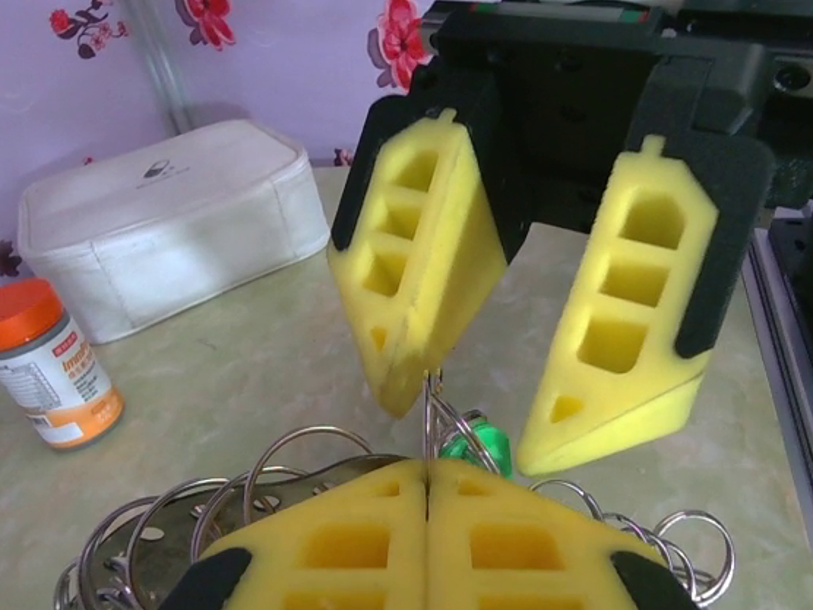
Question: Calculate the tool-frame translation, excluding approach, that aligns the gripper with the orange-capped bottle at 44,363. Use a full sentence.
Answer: The alignment correction needed for the orange-capped bottle at 44,363 in the end effector's frame is 236 mm to the left and 146 mm down.

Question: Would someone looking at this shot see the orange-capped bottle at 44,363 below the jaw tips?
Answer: No.

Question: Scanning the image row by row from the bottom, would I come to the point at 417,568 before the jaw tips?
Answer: Yes.

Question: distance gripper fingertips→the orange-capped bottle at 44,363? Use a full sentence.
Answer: The orange-capped bottle at 44,363 lies roughly 345 mm from the fingertips.

